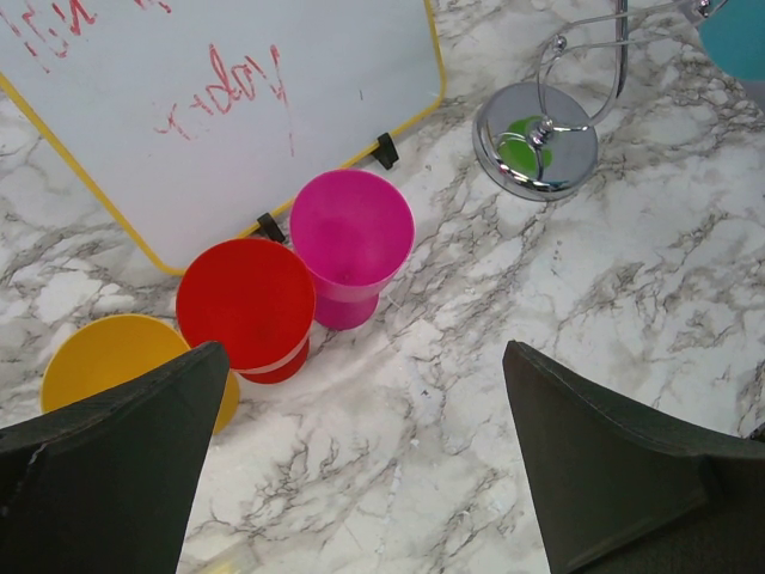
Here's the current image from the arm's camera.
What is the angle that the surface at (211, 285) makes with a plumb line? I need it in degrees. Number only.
16
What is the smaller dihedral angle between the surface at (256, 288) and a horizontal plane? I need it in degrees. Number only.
74
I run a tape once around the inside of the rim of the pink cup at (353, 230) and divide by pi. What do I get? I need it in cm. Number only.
8
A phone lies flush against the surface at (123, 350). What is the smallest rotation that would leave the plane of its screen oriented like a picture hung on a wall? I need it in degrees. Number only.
14
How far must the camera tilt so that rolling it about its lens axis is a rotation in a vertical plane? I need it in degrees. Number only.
72
